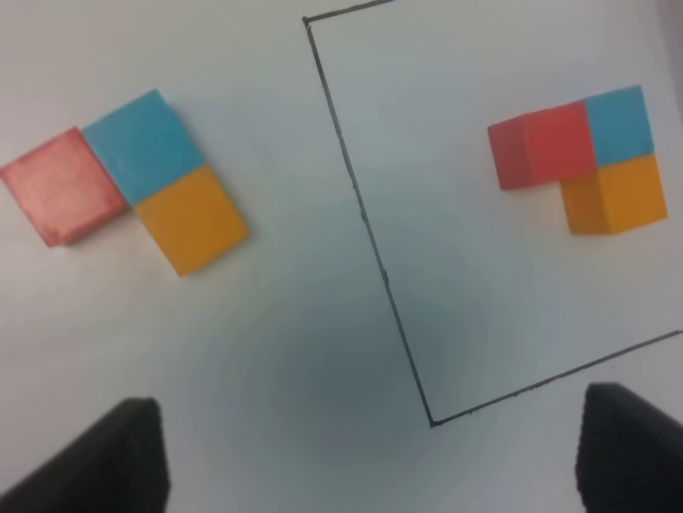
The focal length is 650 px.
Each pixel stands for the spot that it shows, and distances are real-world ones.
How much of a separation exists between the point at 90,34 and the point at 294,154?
0.12 metres

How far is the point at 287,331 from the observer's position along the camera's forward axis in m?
0.37

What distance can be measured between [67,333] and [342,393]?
151mm

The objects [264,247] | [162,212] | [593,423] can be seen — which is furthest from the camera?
[264,247]

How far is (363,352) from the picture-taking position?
1.243 ft

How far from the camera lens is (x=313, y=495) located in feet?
1.23

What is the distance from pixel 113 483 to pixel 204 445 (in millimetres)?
273

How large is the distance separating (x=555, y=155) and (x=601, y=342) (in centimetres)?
13.4

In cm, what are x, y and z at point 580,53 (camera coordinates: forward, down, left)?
(40.7, -12.6, -14.6)

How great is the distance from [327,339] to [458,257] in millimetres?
93

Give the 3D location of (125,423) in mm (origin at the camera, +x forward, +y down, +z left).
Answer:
(104, 26, 35)

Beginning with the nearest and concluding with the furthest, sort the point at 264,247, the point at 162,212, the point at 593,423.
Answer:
the point at 593,423, the point at 162,212, the point at 264,247

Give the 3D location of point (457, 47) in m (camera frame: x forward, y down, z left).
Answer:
(0.384, -0.123, -0.066)

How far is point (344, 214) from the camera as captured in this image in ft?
1.22

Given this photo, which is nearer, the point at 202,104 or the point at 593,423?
the point at 593,423

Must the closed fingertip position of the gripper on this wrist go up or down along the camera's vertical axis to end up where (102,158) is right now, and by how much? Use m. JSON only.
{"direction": "up", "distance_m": 0.075}

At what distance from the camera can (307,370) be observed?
0.37 meters

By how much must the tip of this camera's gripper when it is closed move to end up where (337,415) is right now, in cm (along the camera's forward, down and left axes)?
(25.6, 6.1, 0.6)

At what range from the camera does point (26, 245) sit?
329 millimetres

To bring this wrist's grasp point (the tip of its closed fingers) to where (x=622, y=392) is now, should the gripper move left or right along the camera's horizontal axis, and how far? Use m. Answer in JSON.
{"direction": "right", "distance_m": 0.045}

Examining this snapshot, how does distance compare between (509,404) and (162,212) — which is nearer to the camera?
(162,212)

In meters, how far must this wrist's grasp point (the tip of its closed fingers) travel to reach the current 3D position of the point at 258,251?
0.25

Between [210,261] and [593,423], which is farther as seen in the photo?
[210,261]

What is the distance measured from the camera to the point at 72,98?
0.33 meters

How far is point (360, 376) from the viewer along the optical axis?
37.9 cm

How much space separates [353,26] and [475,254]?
0.492 ft

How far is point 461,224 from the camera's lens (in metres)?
0.39
